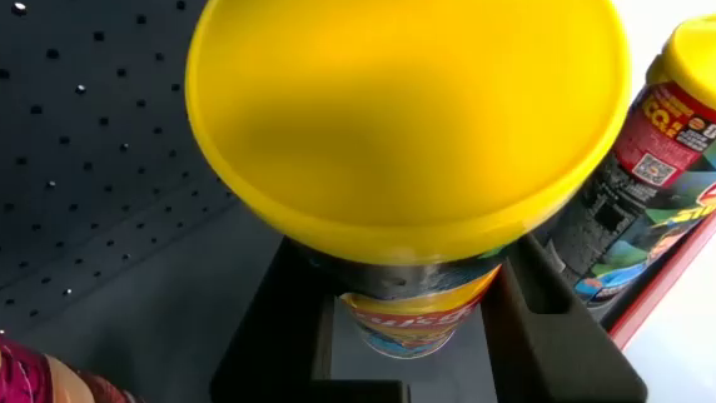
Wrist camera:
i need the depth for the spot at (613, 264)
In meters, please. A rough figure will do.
0.27
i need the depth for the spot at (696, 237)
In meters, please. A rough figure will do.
0.36
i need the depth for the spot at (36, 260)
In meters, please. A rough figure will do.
0.31
